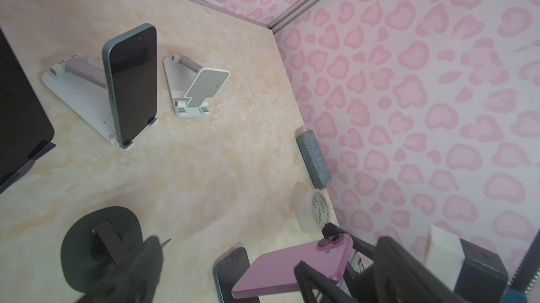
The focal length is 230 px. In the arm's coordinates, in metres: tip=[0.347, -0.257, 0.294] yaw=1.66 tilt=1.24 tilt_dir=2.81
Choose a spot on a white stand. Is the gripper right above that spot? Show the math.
White stand: pixel (82, 91)
Going straight down, the gripper lands at: (73, 266)
Error right in the image ≈ -0.062 m, after correcting for the viewing angle (in raw pixels, the point is right of the landing spot)
Error up in the image ≈ 0.188 m
Image right, in the arm's axes = (cos(yaw), sin(yaw)) = (cos(1.66), sin(1.66)) = (-0.089, 0.996)
Image up, in the arm's axes = (-sin(yaw), cos(yaw)) = (-0.996, -0.089)
Move = error right · image right + error up · image up = -0.062 · (-0.089, 0.996) + 0.188 · (-0.996, -0.089) = (-0.182, -0.078) m
Goal = tip + move = (0.347, -0.257) + (-0.182, -0.078) = (0.165, -0.335) m
Length of the move = √((-0.182)² + (-0.078)²) = 0.198 m
Lined up (within 0.02 m)? 0.198 ≥ 0.02, so no
